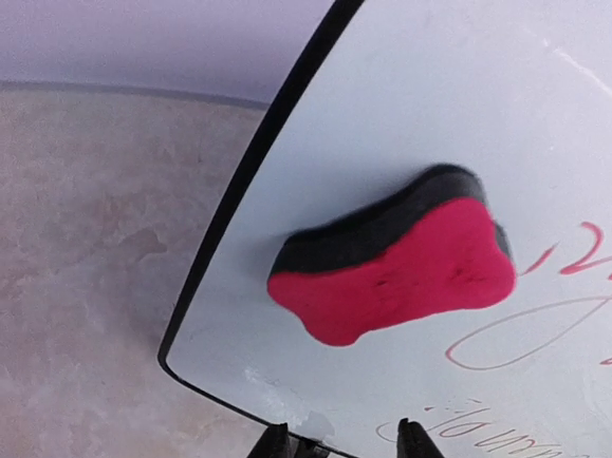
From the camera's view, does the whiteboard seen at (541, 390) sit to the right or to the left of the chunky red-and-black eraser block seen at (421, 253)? right
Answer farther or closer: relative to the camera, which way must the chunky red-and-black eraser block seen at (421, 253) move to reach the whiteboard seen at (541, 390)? farther
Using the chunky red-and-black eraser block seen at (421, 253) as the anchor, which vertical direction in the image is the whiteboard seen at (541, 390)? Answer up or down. down
